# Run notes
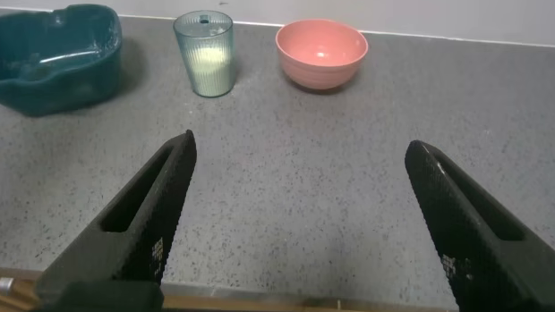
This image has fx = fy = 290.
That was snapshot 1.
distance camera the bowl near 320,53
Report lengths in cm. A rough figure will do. 53 centimetres
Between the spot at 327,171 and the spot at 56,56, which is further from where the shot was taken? the spot at 56,56
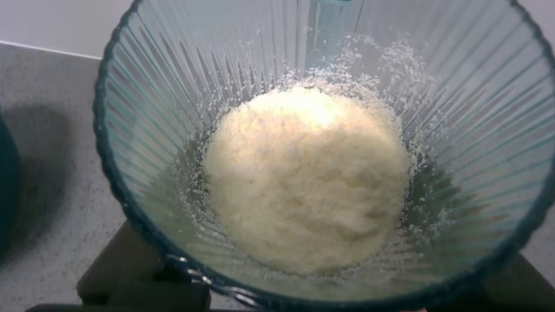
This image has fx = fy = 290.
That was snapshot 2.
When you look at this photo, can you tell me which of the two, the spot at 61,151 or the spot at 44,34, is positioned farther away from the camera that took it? the spot at 44,34
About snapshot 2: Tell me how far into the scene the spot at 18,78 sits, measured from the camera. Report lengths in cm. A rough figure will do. 39 centimetres
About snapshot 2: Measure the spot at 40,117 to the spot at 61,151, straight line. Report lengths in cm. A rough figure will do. 7 centimetres
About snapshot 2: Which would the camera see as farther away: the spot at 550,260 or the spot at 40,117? the spot at 40,117
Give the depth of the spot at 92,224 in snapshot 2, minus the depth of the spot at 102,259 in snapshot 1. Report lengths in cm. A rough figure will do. 22 centimetres
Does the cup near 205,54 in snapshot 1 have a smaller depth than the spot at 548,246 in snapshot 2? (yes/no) no
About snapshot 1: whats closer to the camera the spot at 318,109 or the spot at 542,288 the spot at 542,288
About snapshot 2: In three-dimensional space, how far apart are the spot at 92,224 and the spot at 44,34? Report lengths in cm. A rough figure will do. 30 centimetres
